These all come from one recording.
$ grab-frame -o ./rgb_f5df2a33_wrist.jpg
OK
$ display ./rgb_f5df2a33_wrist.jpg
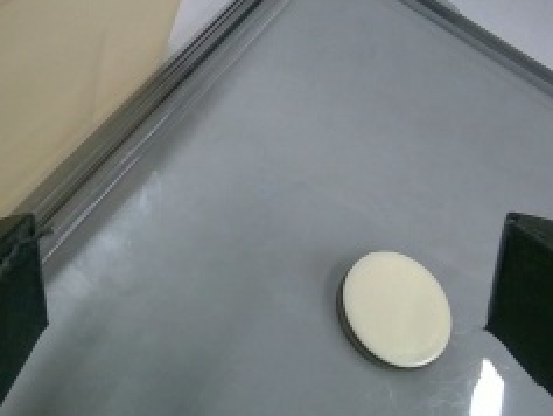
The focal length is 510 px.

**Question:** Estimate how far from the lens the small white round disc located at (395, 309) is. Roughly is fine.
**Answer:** ~16 cm

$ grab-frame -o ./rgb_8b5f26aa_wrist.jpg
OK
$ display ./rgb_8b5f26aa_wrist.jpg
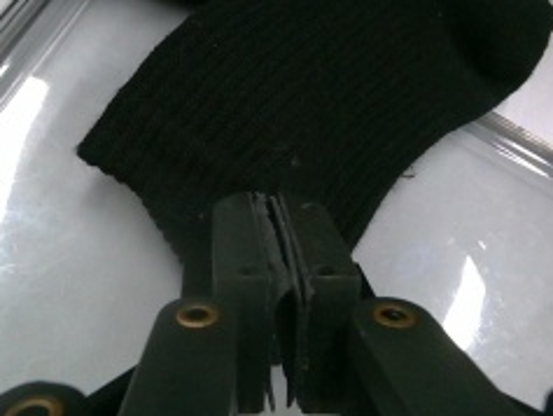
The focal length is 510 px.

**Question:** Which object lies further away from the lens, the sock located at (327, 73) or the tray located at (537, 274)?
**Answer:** The tray

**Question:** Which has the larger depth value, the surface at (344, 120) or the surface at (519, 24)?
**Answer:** The surface at (519, 24)

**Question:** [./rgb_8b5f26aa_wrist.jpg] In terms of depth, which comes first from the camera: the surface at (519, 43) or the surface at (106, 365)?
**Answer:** The surface at (106, 365)

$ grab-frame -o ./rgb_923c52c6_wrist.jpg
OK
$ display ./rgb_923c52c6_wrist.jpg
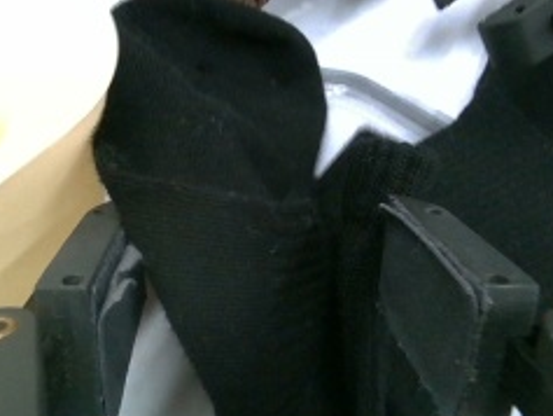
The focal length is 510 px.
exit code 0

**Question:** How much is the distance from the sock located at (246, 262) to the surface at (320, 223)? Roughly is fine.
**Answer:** ~2 cm

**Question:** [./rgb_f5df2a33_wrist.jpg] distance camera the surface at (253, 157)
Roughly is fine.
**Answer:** ~17 cm

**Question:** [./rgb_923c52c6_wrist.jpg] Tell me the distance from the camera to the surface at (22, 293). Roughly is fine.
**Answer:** ~9 cm

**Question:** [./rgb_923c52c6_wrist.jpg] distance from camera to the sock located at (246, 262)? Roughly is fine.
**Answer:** ~9 cm

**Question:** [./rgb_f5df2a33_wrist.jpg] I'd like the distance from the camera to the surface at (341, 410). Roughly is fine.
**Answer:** ~14 cm

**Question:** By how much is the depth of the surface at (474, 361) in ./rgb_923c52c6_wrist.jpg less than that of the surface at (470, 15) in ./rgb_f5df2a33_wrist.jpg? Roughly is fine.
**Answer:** 18 cm

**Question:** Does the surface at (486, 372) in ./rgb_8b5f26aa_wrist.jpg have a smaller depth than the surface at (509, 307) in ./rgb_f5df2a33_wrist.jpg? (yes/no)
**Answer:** No

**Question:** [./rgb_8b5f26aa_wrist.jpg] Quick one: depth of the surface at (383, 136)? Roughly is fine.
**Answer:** ~13 cm

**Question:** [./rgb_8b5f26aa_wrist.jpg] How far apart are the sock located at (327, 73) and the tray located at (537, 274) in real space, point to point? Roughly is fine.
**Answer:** ~10 cm

